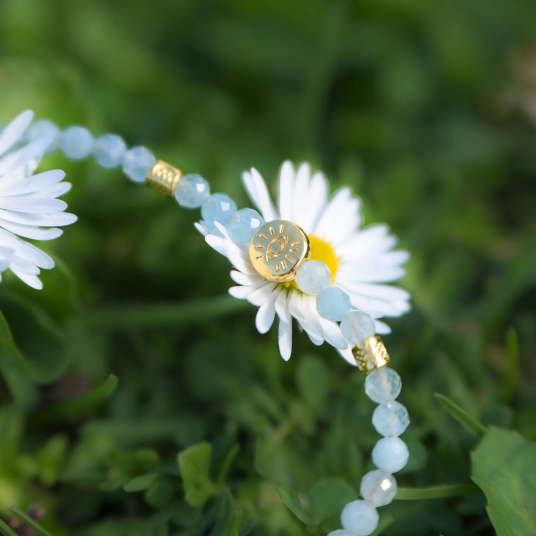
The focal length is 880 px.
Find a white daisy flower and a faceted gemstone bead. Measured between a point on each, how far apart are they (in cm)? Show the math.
White daisy flower: at (327, 246), depth: about 10.6 cm
Faceted gemstone bead: at (333, 303), depth: about 9.4 cm
Offset across the image: about 0.6 cm
Depth offset = 10.6 - 9.4 = 1.2 cm
Straight-line distance = sqrt(offset across the image^2 + depth offset^2) = sqrt(0.6^2 + 1.2^2) = 1.3 cm
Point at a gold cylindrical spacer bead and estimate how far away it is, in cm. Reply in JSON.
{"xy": [163, 178], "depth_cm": 10.5}
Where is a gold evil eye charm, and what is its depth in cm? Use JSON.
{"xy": [278, 249], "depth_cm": 9.5}
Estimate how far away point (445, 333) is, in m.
0.121
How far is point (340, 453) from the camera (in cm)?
10.6
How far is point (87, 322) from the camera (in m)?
0.118
